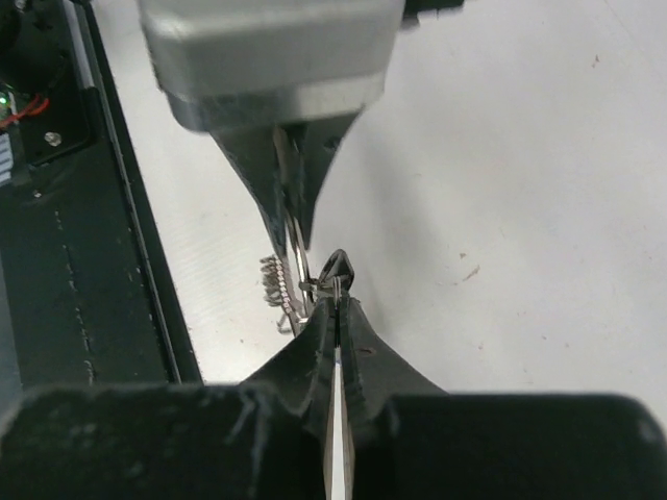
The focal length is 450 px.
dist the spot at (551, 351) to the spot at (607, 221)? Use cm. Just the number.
11.2
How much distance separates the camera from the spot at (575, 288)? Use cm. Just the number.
33.7
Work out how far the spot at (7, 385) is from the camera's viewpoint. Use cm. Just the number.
39.4
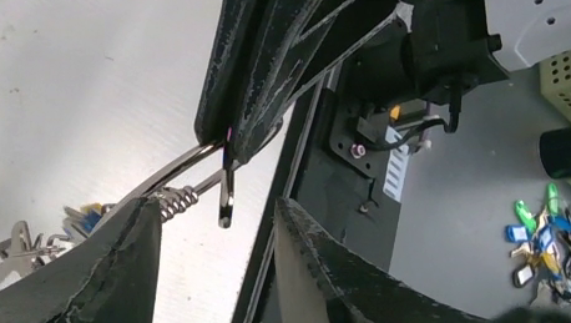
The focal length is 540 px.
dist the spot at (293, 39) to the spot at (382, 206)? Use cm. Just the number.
42.0
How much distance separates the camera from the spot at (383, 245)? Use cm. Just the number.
54.2
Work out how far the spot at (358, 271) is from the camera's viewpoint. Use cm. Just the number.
9.5
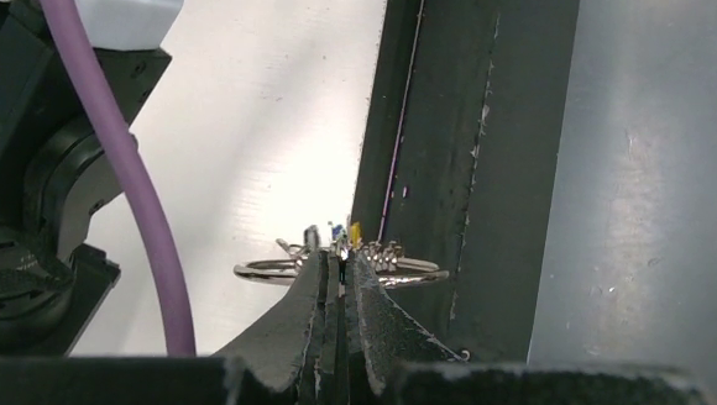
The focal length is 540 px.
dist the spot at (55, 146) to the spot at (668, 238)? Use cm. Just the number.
44.3
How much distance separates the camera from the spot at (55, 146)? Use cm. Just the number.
14.6
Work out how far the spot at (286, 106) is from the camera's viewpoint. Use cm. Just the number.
40.8
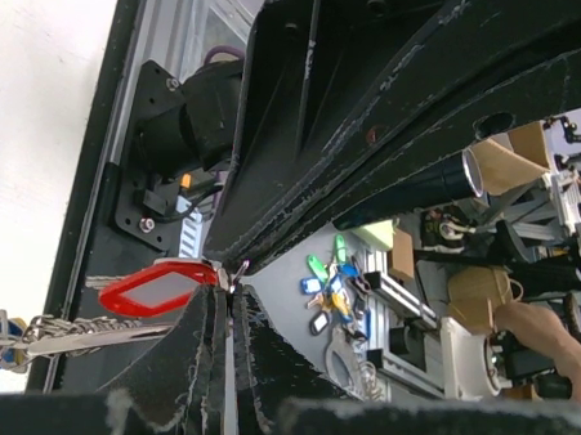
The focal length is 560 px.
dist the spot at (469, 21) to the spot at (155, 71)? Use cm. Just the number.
49.3
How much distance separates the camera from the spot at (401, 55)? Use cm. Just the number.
13.4
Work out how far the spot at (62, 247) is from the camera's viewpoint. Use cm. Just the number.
43.3
